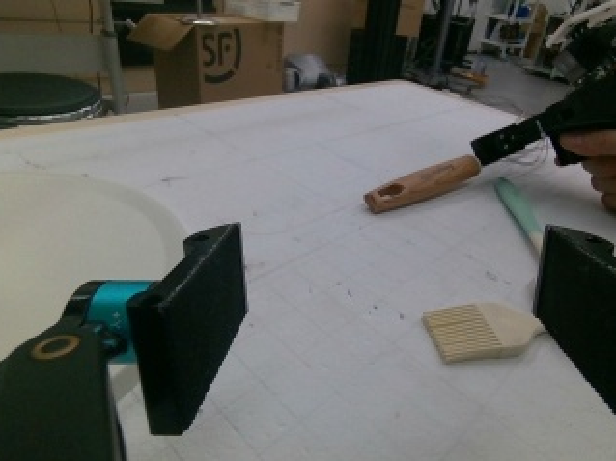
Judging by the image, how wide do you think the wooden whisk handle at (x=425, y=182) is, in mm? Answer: about 24 millimeters
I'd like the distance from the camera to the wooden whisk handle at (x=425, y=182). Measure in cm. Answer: about 32.5 centimeters
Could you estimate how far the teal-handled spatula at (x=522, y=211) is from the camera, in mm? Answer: about 326 millimeters
